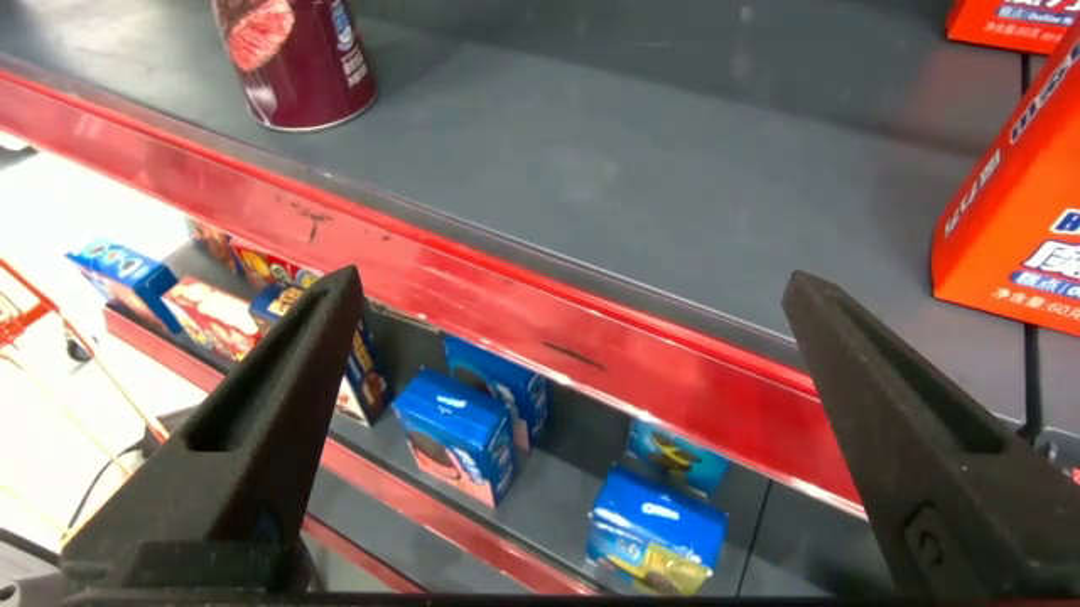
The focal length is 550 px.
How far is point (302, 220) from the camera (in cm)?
25.4
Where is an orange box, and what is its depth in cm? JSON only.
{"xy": [1006, 233], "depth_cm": 16.4}
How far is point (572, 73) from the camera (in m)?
0.301
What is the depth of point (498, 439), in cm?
49.4
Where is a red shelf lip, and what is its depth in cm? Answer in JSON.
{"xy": [414, 504], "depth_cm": 59.9}
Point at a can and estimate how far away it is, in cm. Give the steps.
Position in the image: (294, 48)
Edge pixels: (239, 74), (357, 34)
Size in the image = sqrt((357 - 239)^2 + (74 - 34)^2) = 125 px
Physical size: about 5.7 cm
Depth = focal length * physical size / size in the image = 550 * 5.7 / 125 = 25.1 cm
